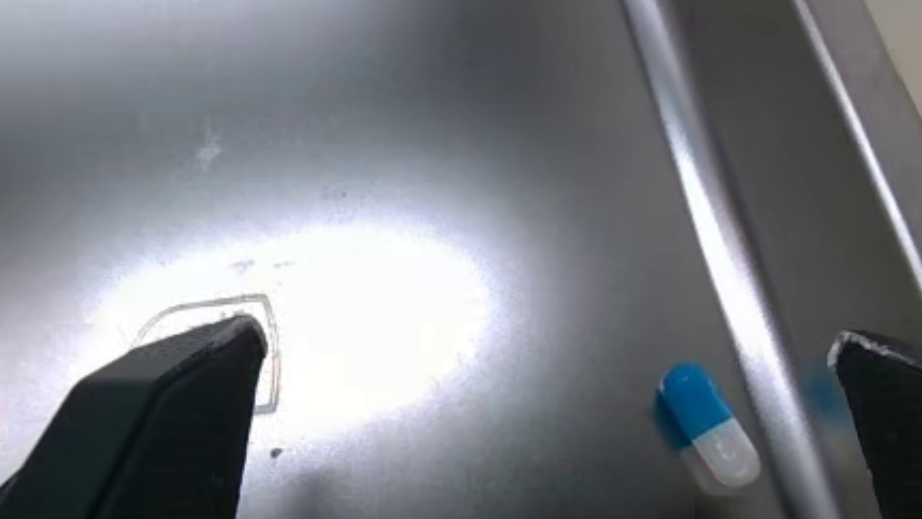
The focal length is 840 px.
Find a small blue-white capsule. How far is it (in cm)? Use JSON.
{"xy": [719, 445], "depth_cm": 12.3}
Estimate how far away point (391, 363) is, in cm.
12.7
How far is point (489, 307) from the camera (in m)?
0.13
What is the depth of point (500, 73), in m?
0.15
